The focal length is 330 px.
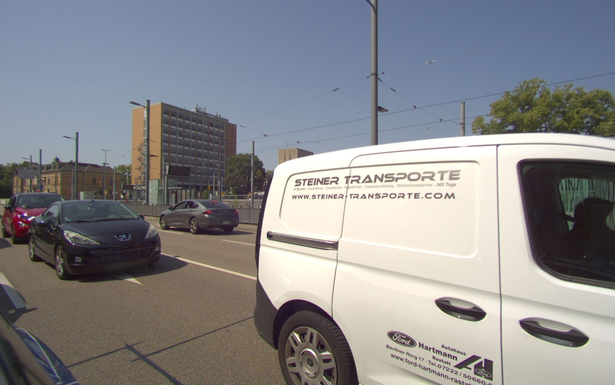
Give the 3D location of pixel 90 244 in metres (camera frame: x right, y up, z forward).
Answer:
(-3.93, -0.92, 5.96)

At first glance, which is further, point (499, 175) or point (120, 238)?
point (120, 238)

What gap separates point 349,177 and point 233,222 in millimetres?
10798

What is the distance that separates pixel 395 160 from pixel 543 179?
741mm

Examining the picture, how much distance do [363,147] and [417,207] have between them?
0.56 m

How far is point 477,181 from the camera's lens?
163 centimetres

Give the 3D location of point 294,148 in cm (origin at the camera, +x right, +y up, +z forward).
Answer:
(-11, 35, 264)

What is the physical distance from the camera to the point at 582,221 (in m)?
1.39

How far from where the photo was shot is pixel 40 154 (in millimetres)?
51787

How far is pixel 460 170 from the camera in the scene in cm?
173

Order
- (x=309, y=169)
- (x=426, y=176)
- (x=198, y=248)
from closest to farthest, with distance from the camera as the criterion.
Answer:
1. (x=426, y=176)
2. (x=309, y=169)
3. (x=198, y=248)

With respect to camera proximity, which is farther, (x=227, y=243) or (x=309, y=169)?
(x=227, y=243)

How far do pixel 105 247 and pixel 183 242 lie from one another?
17.8 feet

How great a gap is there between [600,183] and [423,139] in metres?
0.84

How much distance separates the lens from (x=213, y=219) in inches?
500

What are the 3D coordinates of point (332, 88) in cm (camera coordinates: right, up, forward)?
(17, 68, 220)

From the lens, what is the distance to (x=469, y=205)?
159 cm

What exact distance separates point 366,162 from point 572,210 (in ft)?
3.53

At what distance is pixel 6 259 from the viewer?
25.6 feet

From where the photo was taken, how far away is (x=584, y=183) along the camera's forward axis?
55.0 inches

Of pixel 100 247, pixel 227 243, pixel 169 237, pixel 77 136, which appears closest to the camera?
pixel 100 247

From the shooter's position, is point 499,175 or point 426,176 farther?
point 426,176

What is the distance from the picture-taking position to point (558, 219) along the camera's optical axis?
4.73ft
